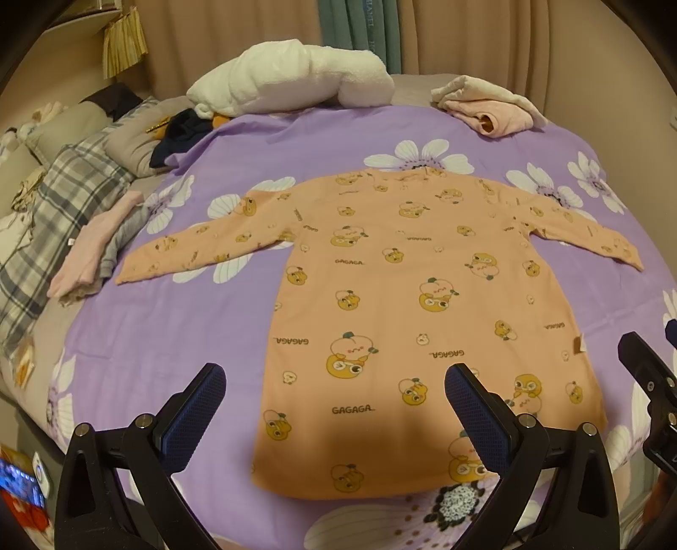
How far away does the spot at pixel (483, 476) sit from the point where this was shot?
Roughly 15 centimeters
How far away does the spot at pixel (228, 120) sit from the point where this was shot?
Roughly 54 centimeters
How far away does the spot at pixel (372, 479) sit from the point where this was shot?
Roughly 16 centimeters
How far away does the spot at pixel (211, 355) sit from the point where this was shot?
Roughly 25 centimeters
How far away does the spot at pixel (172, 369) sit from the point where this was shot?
Roughly 24 centimeters
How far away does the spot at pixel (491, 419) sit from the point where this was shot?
Roughly 6 centimeters
